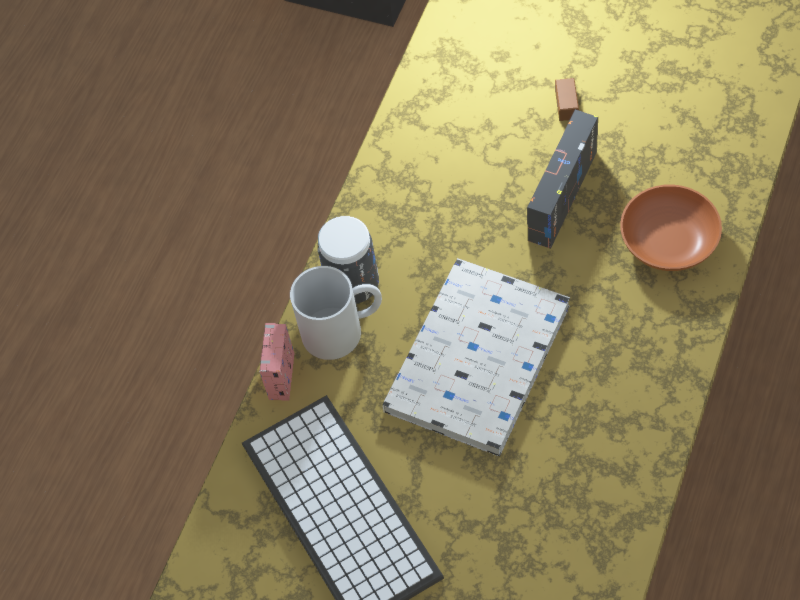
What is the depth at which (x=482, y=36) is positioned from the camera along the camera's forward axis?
2430mm

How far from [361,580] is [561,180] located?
61.2cm

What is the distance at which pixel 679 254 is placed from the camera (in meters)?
2.202

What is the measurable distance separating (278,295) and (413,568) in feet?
3.979

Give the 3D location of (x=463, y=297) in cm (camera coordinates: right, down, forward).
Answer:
(8.7, -0.3, 217.4)

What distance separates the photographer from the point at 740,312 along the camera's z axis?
302.3 cm

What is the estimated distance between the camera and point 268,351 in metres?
2.087

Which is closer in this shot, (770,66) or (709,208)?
(709,208)

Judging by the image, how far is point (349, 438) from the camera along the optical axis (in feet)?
6.860

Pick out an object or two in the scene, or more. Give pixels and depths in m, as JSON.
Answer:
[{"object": "mug", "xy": [327, 300], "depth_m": 2.188}, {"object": "book", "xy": [477, 356], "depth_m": 2.126}]

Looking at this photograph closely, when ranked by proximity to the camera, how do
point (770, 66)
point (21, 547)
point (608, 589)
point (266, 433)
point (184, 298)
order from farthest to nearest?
point (184, 298), point (21, 547), point (770, 66), point (266, 433), point (608, 589)

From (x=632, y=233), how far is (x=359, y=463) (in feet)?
1.661

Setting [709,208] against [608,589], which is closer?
[608,589]

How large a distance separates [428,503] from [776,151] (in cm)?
72.9

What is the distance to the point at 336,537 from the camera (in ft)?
6.625

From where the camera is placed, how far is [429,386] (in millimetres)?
2110

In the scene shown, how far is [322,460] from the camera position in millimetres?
2076

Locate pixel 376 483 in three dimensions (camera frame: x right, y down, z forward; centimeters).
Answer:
(-3.0, 23.7, 205.5)
